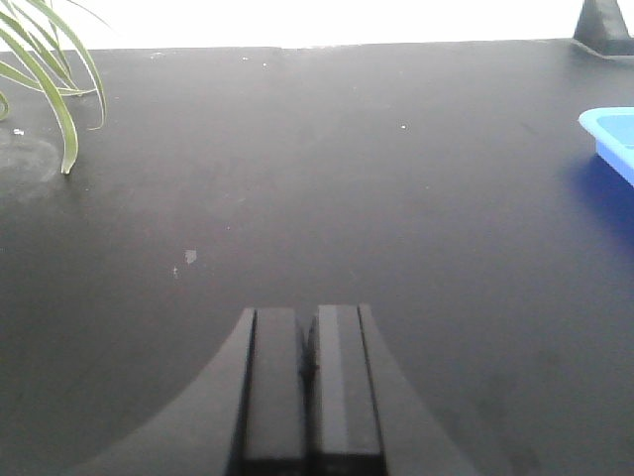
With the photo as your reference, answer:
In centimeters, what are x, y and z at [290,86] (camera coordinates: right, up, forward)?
(-1.9, 16.4, 62.0)

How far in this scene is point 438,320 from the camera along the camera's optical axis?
0.295 metres

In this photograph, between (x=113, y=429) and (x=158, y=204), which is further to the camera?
(x=158, y=204)

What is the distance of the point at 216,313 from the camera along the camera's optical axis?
302mm

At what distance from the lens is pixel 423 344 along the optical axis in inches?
11.04

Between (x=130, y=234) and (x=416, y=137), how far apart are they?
0.962ft

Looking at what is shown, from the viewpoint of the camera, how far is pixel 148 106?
574mm

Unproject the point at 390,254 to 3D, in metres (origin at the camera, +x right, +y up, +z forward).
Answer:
(0.060, -0.027, 0.348)

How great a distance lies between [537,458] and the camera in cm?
22.4

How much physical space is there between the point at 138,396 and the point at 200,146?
0.287 m

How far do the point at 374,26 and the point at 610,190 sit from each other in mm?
458

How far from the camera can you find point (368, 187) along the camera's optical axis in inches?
16.57

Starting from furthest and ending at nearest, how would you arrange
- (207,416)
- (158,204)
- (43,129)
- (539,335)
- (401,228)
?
(43,129)
(158,204)
(401,228)
(539,335)
(207,416)

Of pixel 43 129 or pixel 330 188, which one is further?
pixel 43 129

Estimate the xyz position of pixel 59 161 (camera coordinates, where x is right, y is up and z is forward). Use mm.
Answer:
(-233, 52, 465)

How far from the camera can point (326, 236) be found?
36.6 cm

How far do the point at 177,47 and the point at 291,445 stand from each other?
0.761m

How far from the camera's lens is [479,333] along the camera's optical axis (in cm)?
28.6

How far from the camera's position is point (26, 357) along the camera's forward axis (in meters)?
0.275

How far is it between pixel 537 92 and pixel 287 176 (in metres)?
0.348

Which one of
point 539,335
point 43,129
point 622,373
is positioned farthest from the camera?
point 43,129

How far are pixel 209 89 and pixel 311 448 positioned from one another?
58.3 centimetres

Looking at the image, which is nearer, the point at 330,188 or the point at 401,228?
the point at 401,228
